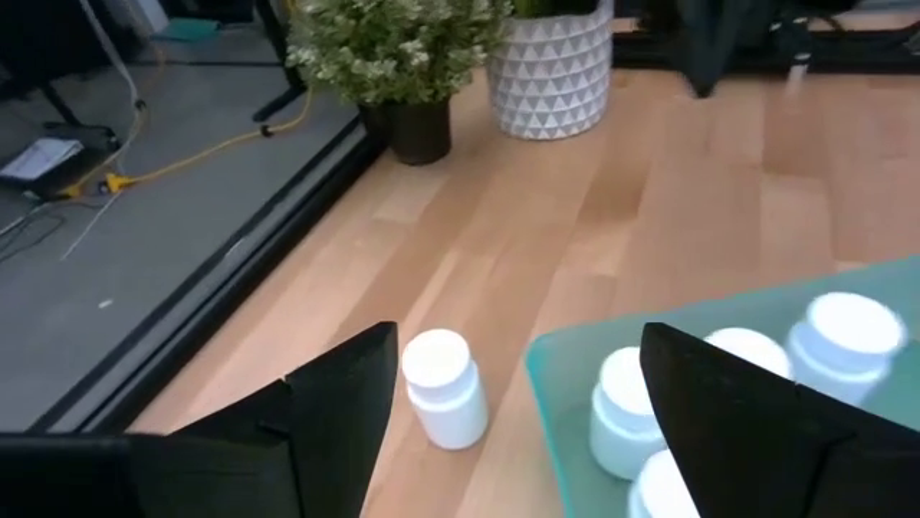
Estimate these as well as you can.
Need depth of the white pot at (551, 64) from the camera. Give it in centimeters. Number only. 43.3
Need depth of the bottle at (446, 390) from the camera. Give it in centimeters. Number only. 23.1
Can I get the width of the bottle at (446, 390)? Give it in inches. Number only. 1.5
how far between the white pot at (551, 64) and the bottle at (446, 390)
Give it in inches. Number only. 13.1
